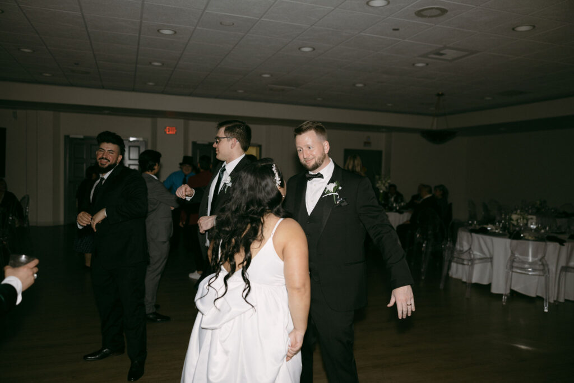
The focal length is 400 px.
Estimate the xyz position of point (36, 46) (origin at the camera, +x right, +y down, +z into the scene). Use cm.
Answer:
(-376, -218, 596)

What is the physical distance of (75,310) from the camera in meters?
4.41

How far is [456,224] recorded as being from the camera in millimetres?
6254

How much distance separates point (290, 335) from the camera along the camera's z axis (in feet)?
6.02

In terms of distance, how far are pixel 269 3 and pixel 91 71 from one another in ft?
15.5

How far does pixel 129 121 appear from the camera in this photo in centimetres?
1134

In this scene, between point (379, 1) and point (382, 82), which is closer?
point (379, 1)

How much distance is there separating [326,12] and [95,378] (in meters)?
4.20

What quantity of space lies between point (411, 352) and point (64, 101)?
888cm

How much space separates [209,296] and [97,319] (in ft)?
9.75

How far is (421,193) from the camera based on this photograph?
7797mm

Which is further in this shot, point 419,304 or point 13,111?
point 13,111

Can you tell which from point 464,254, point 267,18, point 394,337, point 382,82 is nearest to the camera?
point 394,337

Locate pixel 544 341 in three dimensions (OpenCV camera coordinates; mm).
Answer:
(2510, 1462, 3881)

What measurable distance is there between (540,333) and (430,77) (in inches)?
192

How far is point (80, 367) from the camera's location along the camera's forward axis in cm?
313

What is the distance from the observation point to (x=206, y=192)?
2.87m

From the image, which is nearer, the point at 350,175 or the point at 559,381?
the point at 350,175

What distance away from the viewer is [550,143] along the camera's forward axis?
11617 mm

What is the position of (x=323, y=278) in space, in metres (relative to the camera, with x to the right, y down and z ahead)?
(0.21, 0.51, 2.31)

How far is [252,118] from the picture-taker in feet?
35.0

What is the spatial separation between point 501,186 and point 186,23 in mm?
11878

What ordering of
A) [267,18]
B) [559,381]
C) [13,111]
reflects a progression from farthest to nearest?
1. [13,111]
2. [267,18]
3. [559,381]
